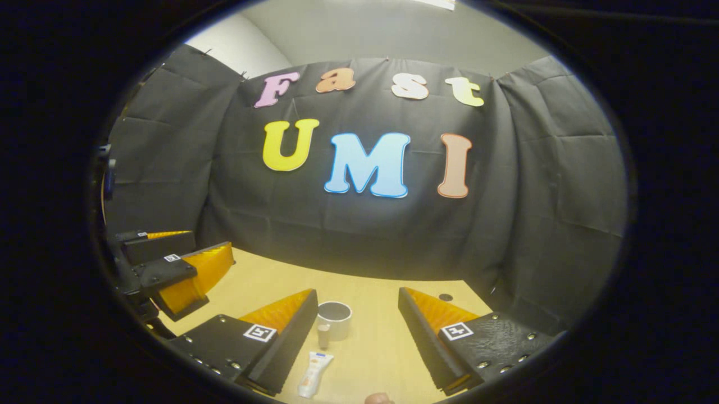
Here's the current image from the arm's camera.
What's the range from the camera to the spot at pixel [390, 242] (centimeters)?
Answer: ~70.8 cm
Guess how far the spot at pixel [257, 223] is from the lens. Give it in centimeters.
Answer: ~79.5 cm
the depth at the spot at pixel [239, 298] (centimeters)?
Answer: ~36.9 cm
